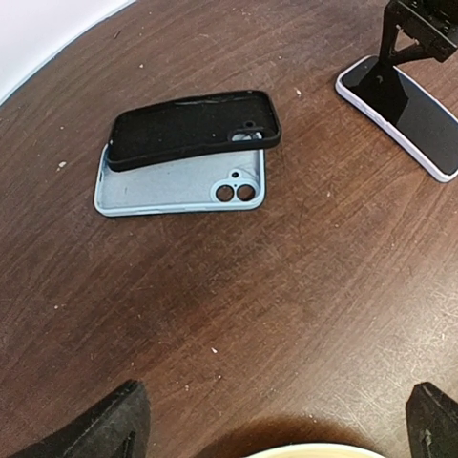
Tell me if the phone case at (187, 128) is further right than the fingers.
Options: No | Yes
No
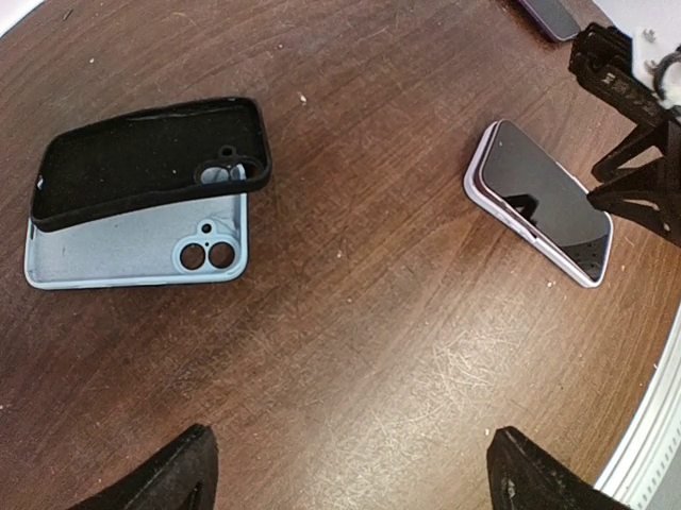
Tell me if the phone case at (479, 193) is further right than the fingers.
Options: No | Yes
Yes
